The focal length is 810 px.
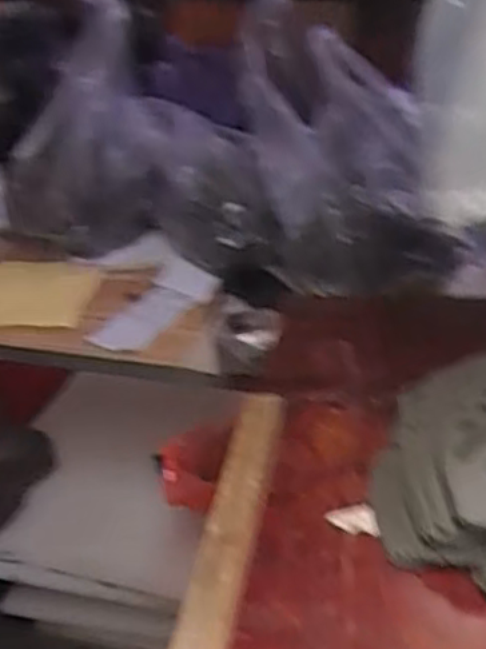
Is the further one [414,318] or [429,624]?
[414,318]

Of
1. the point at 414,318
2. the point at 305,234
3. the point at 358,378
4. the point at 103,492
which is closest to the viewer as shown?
the point at 358,378

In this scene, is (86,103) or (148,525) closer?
(86,103)

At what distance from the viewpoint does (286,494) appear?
66.1 cm

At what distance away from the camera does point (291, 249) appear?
4.183ft

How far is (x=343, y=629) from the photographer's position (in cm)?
53.5

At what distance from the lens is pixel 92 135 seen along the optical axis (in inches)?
52.80

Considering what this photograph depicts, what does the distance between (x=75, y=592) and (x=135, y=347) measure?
512 millimetres

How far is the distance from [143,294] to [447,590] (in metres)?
0.891

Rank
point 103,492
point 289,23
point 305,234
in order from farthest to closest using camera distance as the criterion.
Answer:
point 103,492
point 305,234
point 289,23

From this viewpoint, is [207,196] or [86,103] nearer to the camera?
[86,103]

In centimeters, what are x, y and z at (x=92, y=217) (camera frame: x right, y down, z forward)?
(-25.3, -17.9, 140.7)

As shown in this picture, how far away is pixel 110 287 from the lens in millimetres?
1379

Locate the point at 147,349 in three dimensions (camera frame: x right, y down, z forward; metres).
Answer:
(-0.139, 0.037, 1.187)

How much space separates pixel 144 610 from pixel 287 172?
2.571ft

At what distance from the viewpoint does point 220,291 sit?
1325 millimetres

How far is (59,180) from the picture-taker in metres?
1.433

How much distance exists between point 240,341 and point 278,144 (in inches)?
18.41

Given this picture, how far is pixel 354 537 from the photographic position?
0.609 metres

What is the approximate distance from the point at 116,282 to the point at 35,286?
13.7 centimetres

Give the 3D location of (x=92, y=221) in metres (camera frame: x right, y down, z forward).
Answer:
(-0.254, -0.173, 1.412)

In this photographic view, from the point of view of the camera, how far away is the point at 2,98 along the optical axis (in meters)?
2.704

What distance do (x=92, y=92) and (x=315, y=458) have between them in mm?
780
